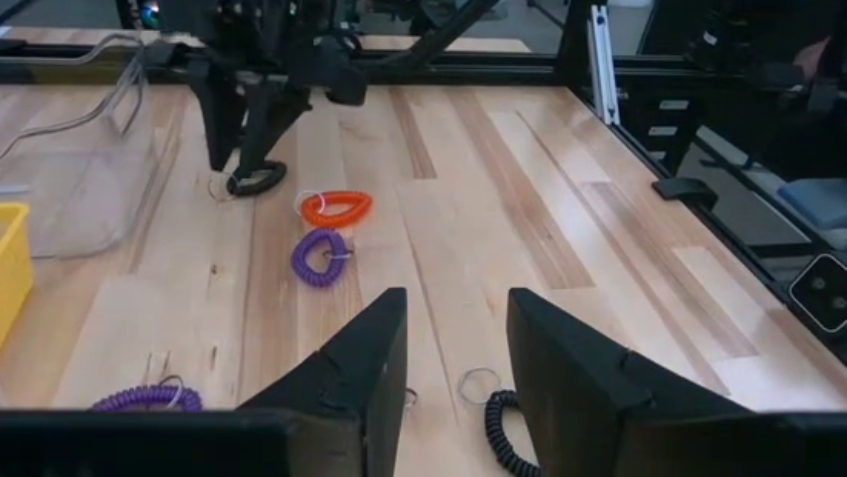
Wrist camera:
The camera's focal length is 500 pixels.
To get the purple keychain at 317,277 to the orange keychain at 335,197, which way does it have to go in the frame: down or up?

up

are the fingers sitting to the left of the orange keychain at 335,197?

nope

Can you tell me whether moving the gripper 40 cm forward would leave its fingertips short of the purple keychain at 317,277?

nope

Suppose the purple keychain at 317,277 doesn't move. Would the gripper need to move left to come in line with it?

yep

